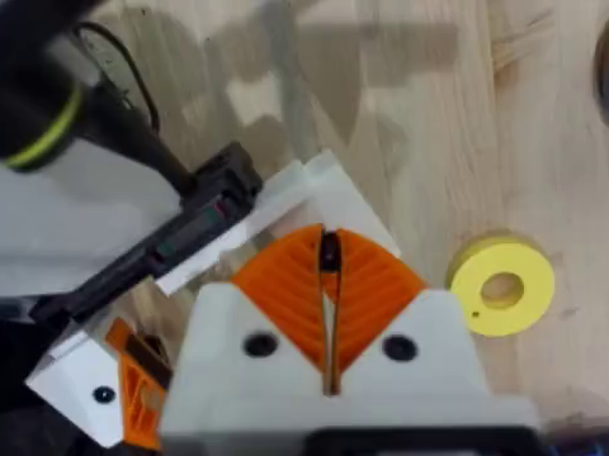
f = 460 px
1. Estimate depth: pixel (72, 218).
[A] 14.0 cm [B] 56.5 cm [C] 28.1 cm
A
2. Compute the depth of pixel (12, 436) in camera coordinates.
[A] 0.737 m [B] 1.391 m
B
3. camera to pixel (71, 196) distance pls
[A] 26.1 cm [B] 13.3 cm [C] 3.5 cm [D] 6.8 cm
B
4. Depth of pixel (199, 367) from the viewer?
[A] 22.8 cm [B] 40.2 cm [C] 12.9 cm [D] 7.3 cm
C
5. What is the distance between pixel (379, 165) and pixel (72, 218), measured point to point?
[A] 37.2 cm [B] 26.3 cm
B
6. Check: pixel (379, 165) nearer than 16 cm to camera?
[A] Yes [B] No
B
